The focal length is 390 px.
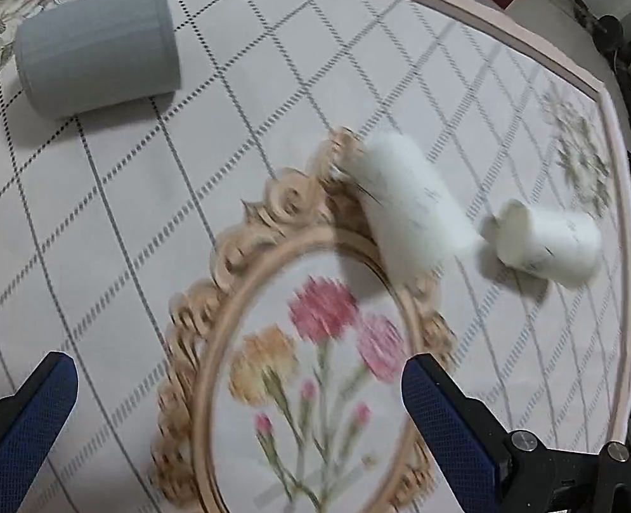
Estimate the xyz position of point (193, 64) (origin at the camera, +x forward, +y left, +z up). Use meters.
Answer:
(0.263, 0.088, 0.148)

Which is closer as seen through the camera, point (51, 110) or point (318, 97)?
point (51, 110)

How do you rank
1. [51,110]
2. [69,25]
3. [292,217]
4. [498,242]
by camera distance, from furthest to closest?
[498,242]
[292,217]
[51,110]
[69,25]

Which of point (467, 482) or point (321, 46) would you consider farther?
point (321, 46)

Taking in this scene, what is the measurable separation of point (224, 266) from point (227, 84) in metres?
0.137

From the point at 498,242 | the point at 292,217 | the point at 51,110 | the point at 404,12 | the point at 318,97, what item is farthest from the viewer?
the point at 404,12

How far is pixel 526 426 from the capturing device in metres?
0.308

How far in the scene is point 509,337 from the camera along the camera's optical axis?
312mm

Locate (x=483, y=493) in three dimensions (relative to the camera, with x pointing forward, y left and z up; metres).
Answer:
(0.069, -0.040, -0.051)

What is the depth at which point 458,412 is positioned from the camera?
88mm

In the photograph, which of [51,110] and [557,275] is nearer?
[51,110]

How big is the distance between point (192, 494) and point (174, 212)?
0.194 metres

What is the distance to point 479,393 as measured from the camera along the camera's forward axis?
29.5 cm

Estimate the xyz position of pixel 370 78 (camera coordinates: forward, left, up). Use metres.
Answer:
(0.307, -0.052, 0.148)

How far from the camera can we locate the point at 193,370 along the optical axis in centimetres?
23.3

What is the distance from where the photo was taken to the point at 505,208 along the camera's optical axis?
30.8 cm

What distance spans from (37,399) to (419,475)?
28.4 cm

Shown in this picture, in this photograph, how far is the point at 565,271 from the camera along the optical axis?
285mm

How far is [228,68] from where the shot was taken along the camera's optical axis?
0.888 ft

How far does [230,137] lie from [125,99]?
79 mm

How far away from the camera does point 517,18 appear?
61.73 inches

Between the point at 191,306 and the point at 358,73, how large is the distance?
229 mm

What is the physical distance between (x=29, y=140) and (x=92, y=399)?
19.2 cm
